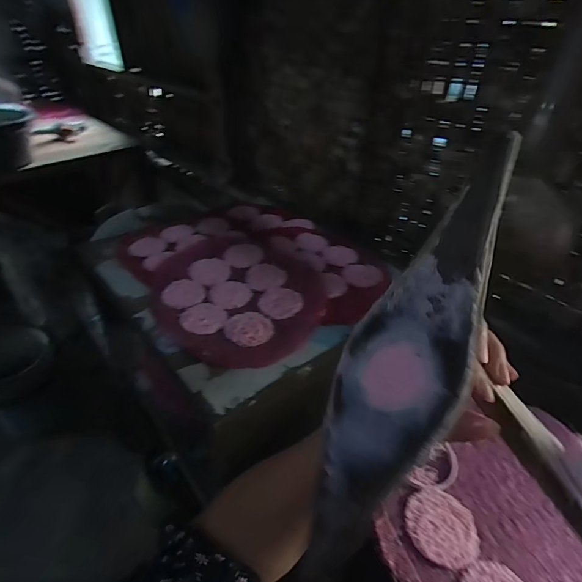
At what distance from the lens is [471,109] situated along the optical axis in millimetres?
777

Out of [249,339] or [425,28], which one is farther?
[425,28]

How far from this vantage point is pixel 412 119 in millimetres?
861

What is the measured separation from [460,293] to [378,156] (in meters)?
0.90

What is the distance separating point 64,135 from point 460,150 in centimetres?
175.5

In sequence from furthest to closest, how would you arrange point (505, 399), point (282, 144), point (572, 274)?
point (282, 144) → point (572, 274) → point (505, 399)

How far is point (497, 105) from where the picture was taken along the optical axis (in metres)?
0.75

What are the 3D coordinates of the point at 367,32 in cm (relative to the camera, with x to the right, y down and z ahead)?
(17.1, -58.0, 85.6)

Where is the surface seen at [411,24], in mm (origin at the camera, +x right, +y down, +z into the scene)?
(246, -550, 789)

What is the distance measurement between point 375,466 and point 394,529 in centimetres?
30.9

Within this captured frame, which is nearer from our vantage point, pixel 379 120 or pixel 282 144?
pixel 379 120

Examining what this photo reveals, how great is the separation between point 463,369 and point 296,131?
1.13m

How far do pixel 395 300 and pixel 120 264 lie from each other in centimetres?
74.1

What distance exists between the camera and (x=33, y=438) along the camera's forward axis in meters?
1.35

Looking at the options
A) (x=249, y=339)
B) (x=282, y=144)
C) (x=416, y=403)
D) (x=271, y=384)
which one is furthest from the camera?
(x=282, y=144)

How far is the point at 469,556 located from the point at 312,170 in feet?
3.47

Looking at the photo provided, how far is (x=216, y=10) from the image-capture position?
103.0 cm

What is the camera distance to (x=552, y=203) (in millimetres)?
550

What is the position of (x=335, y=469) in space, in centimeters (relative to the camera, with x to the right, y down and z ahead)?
(2.3, 9.5, 19.4)

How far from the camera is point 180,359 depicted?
0.57 m

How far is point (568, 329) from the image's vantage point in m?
0.79

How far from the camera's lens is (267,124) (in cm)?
121.9

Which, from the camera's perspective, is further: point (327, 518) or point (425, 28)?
point (425, 28)
